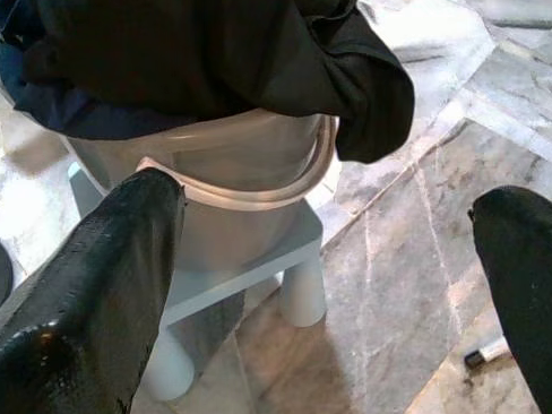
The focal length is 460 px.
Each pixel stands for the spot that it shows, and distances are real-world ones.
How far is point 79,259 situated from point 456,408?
30.87 inches

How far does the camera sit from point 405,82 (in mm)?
338

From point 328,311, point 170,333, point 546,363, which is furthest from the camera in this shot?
point 328,311

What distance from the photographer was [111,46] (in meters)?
0.27

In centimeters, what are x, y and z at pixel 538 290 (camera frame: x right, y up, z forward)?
(4.5, -1.4, 7.7)

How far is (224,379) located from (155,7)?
0.62m

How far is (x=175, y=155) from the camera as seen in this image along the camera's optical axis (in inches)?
12.52

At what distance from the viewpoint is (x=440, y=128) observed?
1.02 m

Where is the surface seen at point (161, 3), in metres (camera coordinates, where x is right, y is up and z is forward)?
(-0.065, 0.114, 0.258)

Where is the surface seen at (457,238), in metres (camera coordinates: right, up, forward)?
(0.349, -0.061, 0.877)

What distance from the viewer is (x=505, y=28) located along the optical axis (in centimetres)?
122.3

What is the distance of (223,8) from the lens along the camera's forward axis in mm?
271

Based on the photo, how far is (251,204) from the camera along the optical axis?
1.194 ft

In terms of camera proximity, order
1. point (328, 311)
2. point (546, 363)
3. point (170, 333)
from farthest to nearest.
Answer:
point (328, 311) > point (170, 333) > point (546, 363)

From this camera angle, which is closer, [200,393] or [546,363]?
[546,363]

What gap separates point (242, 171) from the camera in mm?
354

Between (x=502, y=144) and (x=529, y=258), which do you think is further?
(x=502, y=144)

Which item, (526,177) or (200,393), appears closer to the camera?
(200,393)

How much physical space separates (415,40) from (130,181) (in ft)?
4.08

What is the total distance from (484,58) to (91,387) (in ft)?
4.24

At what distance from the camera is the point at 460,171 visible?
962mm

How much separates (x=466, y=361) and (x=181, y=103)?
662 mm

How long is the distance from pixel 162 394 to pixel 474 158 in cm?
76.4
